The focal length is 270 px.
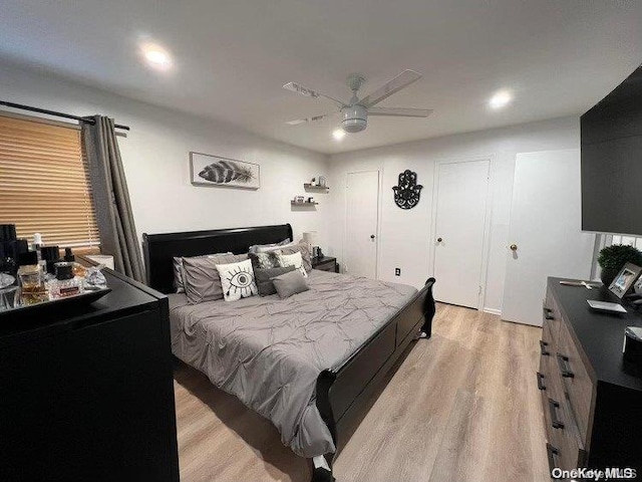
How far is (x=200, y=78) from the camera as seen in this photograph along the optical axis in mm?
2125

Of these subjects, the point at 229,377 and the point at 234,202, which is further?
the point at 234,202

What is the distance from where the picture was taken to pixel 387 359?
7.04ft

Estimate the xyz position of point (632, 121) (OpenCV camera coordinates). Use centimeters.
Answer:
(170, -65, 148)

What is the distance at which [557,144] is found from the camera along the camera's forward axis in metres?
3.14

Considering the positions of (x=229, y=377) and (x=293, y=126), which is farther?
(x=293, y=126)

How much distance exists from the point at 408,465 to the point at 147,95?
344 cm

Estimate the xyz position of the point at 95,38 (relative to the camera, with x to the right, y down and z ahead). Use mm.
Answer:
(-1350, -1212, 1626)

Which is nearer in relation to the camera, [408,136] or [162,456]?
[162,456]

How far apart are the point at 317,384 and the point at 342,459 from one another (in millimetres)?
596

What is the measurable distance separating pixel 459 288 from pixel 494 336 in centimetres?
97

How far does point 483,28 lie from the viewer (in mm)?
1544

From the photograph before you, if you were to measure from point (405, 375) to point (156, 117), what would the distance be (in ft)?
11.1

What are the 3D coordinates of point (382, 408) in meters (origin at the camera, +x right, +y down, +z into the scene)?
(0.46, 1.24, 2.01)

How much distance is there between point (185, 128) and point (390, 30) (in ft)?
7.53

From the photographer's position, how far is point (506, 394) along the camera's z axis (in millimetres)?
2131

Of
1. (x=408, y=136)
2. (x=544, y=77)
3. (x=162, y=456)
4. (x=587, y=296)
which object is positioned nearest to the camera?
(x=162, y=456)

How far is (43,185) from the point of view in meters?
2.10

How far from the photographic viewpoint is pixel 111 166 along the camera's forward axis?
2.30 m

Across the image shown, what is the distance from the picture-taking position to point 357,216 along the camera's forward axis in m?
4.85

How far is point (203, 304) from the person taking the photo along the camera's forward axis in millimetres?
2410

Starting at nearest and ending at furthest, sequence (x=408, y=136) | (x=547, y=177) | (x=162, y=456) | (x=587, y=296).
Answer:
1. (x=162, y=456)
2. (x=587, y=296)
3. (x=547, y=177)
4. (x=408, y=136)

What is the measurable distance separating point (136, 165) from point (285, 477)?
2775 millimetres
